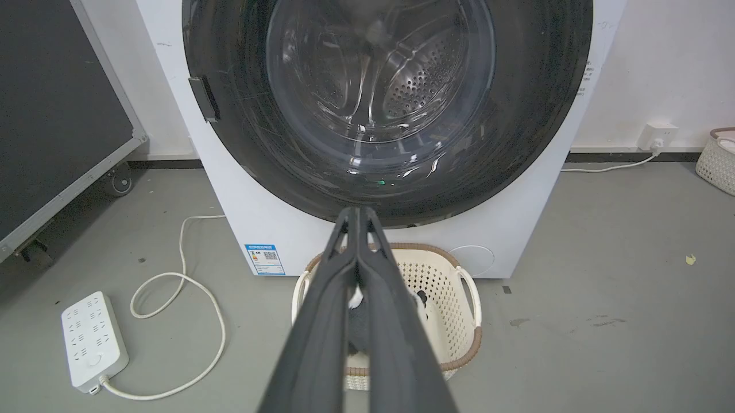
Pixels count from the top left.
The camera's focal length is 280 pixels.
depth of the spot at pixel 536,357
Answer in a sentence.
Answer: Relative to the camera, the spot at pixel 536,357 sits at a depth of 53.4 centimetres.
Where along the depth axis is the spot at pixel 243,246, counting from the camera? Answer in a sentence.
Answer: The range from the camera to the spot at pixel 243,246 is 61.4 centimetres.
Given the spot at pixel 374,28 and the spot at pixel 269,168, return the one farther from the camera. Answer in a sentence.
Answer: Of the spot at pixel 374,28 and the spot at pixel 269,168, the camera is farther from the spot at pixel 269,168.
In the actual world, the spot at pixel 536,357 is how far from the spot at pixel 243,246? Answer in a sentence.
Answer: Between the spot at pixel 536,357 and the spot at pixel 243,246, the distance is 64.2 centimetres.
